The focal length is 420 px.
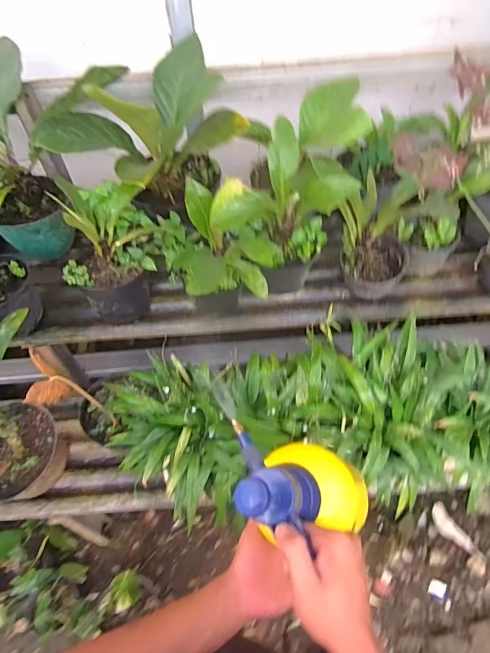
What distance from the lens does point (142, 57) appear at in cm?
146.9

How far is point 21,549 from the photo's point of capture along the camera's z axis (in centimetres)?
131.8

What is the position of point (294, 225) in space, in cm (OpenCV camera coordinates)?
(11.8, -23.9, 98.7)

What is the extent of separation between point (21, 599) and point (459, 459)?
136.9 cm

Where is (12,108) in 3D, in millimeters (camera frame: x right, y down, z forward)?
(-617, -579, 1101)

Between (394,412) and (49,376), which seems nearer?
(394,412)

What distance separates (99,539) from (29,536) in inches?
8.57

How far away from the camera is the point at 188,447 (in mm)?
927

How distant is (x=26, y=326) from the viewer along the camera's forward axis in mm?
1054

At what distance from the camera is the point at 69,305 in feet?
3.908

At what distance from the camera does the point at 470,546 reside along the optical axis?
4.675ft

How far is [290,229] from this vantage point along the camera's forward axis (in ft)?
3.240

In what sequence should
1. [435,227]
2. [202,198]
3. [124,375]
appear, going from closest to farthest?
[202,198], [435,227], [124,375]

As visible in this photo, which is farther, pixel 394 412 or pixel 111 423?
pixel 111 423

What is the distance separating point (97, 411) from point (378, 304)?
81.2 cm

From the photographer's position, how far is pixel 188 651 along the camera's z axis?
0.440 m

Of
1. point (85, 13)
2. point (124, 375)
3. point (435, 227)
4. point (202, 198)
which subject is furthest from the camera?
point (85, 13)

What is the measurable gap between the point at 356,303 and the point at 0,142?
3.405 feet

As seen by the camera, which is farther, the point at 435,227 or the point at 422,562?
the point at 422,562

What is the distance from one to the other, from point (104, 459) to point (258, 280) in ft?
2.279

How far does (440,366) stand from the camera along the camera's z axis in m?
1.000

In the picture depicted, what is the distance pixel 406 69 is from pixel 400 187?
539 mm

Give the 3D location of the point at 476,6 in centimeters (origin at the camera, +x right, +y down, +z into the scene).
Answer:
(78.1, -108.1, 140.1)
